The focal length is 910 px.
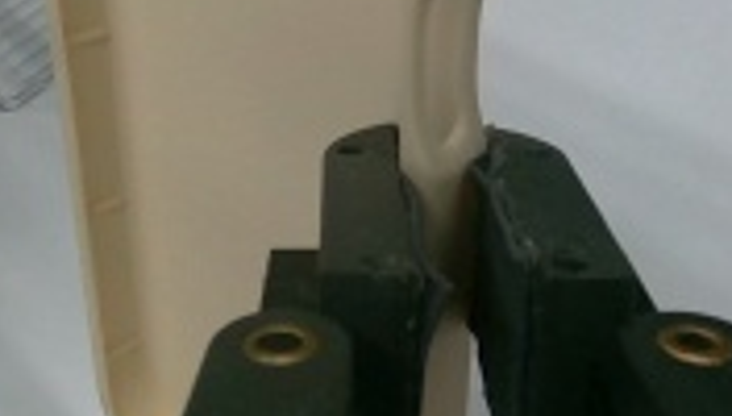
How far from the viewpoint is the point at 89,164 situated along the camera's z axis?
139 millimetres

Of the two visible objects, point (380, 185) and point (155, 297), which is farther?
point (155, 297)

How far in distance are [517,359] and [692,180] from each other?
0.573 feet

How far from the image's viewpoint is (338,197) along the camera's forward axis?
0.272ft

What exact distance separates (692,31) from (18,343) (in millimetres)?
211

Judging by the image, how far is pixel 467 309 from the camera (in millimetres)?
95

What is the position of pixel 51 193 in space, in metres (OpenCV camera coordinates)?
(-0.095, -0.005, 0.275)

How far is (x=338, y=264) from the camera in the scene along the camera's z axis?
73mm

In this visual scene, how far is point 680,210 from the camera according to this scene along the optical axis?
23.0cm

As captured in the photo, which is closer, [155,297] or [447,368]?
[447,368]

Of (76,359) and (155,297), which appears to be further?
(76,359)

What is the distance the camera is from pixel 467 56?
8.0cm

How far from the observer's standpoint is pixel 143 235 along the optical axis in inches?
5.91

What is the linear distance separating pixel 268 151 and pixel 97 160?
0.037 meters

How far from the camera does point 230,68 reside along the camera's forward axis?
0.365 feet

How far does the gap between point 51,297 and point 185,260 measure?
121 mm

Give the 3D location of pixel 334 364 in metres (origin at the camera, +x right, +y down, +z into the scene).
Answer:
(-0.002, 0.011, 0.066)

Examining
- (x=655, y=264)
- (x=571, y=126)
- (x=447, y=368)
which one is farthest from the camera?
(x=571, y=126)

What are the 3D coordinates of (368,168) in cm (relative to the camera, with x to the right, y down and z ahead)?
(0.0, -0.4, 8.8)

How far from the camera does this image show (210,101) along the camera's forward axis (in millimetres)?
118

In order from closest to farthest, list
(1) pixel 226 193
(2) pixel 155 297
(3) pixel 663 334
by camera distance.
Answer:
(3) pixel 663 334 < (1) pixel 226 193 < (2) pixel 155 297

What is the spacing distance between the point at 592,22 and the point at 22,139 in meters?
0.185

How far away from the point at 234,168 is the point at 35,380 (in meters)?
0.141
